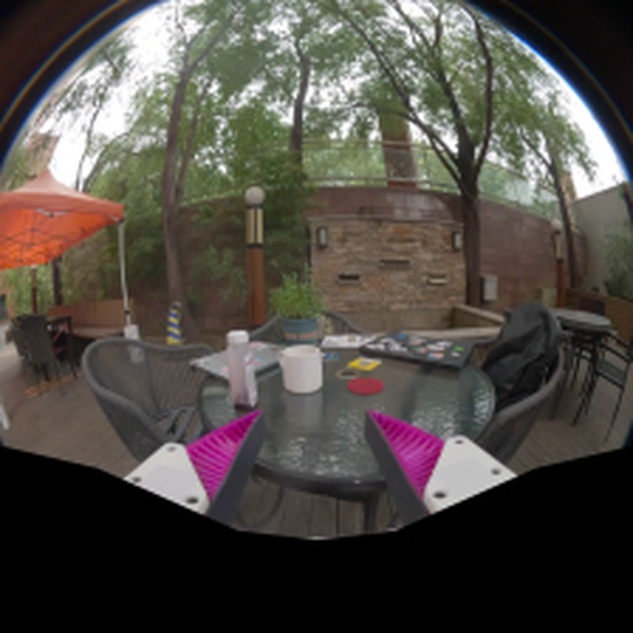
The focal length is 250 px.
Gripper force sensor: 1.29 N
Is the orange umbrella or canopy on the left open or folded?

Open

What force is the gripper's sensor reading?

The gripper's force sensor reads 1.29 N.

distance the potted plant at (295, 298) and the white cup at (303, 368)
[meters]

Best guess: 0.39 meters.

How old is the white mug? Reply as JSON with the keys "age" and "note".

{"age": null, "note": "The mug's age can't be told from the photo."}

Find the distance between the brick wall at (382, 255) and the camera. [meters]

It's about 3.57 meters away.

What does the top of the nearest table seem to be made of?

It seems to be made of glass.

